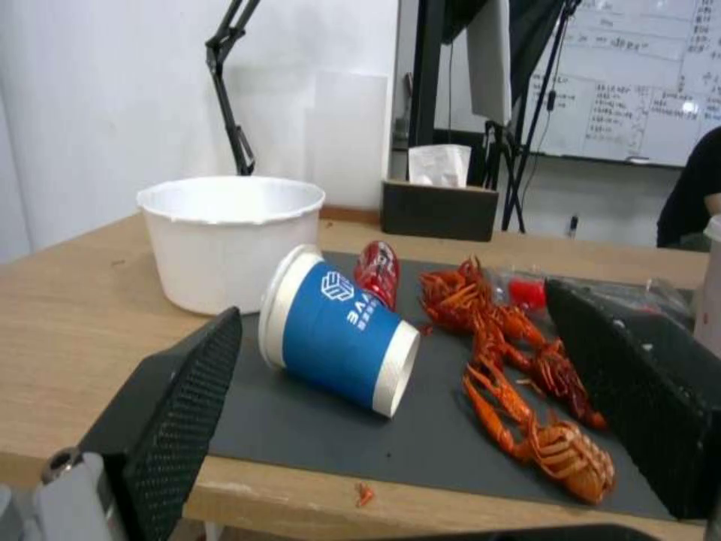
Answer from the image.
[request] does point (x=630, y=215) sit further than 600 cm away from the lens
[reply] nope
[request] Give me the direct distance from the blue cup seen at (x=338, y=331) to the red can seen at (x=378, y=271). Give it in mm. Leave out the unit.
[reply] 104
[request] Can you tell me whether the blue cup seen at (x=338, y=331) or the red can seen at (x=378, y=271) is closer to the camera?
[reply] blue cup
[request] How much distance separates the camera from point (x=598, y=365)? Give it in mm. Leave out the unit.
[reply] 97
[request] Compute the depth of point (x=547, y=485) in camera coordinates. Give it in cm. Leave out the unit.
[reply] 24.7
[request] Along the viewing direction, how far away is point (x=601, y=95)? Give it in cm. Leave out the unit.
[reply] 224.4
